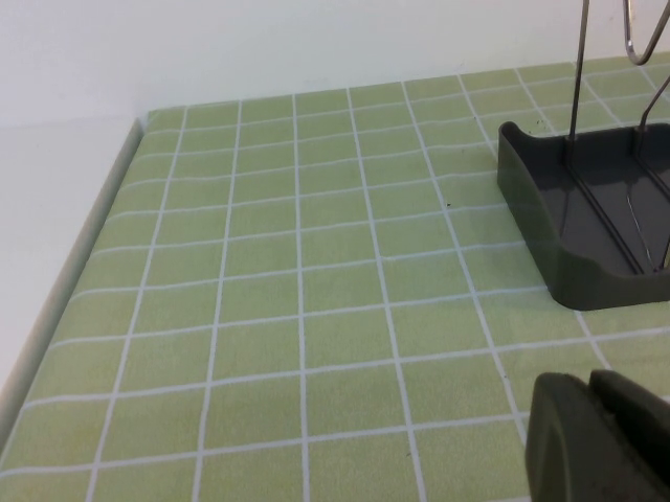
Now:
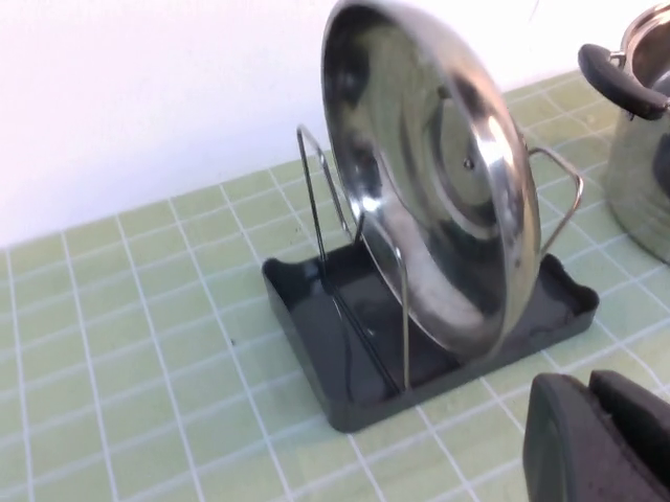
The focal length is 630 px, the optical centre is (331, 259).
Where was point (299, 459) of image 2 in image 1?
[510, 320]
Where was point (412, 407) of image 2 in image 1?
[664, 302]
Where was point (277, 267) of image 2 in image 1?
[515, 132]
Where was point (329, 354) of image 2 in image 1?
[561, 233]
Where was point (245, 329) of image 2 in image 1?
[464, 197]
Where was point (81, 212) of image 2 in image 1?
[314, 78]
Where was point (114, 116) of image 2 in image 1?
out of view
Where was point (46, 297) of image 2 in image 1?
[267, 142]
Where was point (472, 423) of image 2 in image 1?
out of view
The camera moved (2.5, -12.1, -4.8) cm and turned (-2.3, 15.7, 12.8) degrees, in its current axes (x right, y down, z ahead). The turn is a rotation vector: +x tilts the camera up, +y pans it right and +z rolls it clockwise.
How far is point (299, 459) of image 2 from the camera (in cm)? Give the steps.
In image 1: (510, 320)
Lens distortion: small
Corrected for the turn = (510, 320) rotated by (2.3, -15.7, -12.8) degrees = (340, 272)
Shift in y = 272 − 459 = -187 px
Pixels from centre = 272 − 259 = 13 px
Depth = (focal length × move down − pixels from centre × move ahead) ÷ shift = (630 × (-12.1) − 13 × (-4.8)) ÷ (-187) = (-7623 − (-62.4)) ÷ (-187) = -7560.6 ÷ (-187) = 40.4 cm
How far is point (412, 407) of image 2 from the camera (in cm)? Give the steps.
In image 1: (664, 302)
Lens distortion: small
Corrected for the turn = (664, 302) rotated by (2.3, -15.7, -12.8) degrees = (466, 224)
Shift in y = 224 − 407 = -183 px
Pixels from centre = 224 − 259 = -35 px
Depth = (focal length × move down − pixels from centre × move ahead) ÷ shift = (630 × (-12.1) − (-35) × (-4.8)) ÷ (-183) = (-7623 − 168) ÷ (-183) = -7791 ÷ (-183) = 42.6 cm
